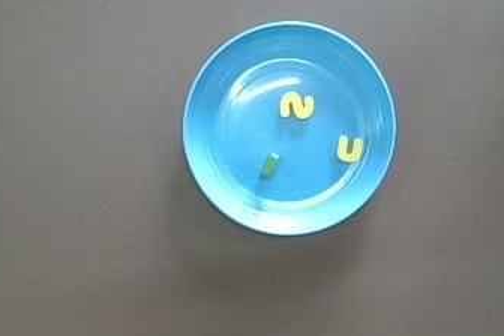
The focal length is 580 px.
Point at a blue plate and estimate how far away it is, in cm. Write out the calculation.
Pixel: (273, 165)
Edge pixels: (214, 53), (364, 203)
Size in pixels = sqrt((364 - 214)**2 + (203 - 53)**2) = 212 px
Real size ~ 19.6 cm
Distance from the camera = focal length * real size / size in pixels = 580 * 19.6 / 212 = 53.6 cm
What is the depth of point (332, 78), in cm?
55.1
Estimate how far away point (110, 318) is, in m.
0.583
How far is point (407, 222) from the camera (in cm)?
57.3
